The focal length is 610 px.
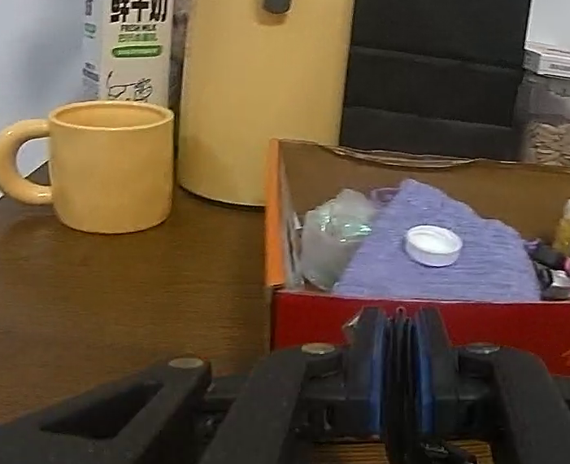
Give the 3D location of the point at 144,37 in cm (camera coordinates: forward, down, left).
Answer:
(53.9, -17.7, 13.7)

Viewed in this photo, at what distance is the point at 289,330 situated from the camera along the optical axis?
0.713 ft

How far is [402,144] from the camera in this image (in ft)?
2.012

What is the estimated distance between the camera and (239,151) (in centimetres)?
47.6

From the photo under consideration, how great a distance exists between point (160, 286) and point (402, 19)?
37.9cm

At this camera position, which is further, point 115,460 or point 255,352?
point 255,352

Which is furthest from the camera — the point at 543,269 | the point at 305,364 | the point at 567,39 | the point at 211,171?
the point at 567,39

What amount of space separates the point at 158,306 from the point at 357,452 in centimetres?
15.1

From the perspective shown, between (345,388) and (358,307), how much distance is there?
0.119 m

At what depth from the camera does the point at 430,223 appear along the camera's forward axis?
13.77 inches

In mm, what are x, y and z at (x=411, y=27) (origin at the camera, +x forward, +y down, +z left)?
(579, -206, -124)

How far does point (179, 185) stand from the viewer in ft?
1.736

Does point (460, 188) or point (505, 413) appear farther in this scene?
point (460, 188)

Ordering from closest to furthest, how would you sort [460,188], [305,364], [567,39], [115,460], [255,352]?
[115,460] < [305,364] < [255,352] < [460,188] < [567,39]

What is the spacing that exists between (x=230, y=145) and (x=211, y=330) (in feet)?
0.634

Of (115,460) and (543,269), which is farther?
(543,269)

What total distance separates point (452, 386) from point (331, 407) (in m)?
0.020

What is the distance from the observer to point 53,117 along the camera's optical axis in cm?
42.5

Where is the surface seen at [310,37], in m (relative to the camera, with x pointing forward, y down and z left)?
(0.452, -0.149, -0.017)

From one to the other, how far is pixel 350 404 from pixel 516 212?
37.7cm

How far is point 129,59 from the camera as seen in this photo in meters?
0.541

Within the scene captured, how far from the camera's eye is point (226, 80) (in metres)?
0.460

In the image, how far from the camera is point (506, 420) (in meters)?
0.075
